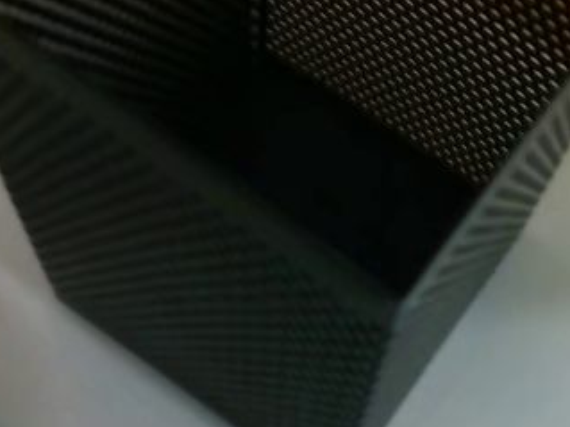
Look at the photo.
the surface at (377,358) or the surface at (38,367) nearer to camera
The surface at (377,358).
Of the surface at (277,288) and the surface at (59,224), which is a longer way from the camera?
The surface at (59,224).
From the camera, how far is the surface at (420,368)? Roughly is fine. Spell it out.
Two hundred two millimetres.
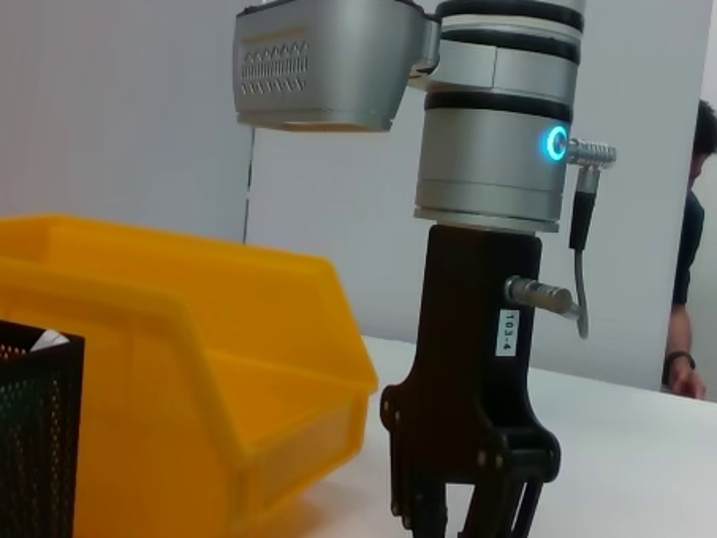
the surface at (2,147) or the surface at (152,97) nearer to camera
The surface at (2,147).
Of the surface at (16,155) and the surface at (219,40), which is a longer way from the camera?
The surface at (219,40).
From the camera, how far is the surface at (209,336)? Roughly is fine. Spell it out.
Five hundred thirty-one millimetres.
